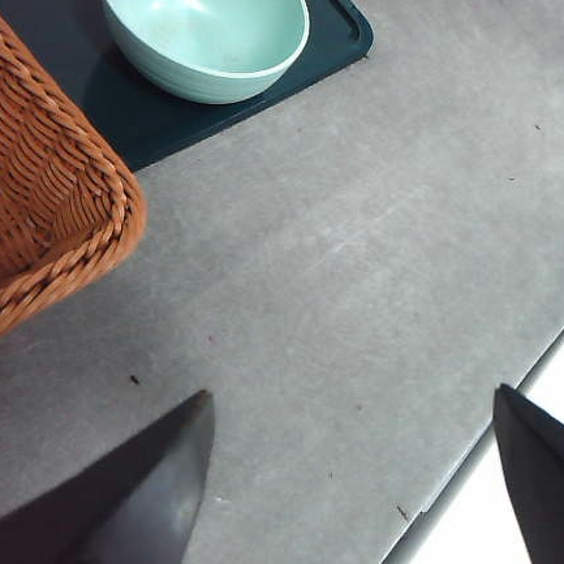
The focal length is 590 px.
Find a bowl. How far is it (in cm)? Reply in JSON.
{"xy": [211, 21], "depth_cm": 39.8}
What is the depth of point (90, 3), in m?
0.377
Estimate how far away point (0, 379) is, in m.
0.272
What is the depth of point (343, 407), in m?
0.336
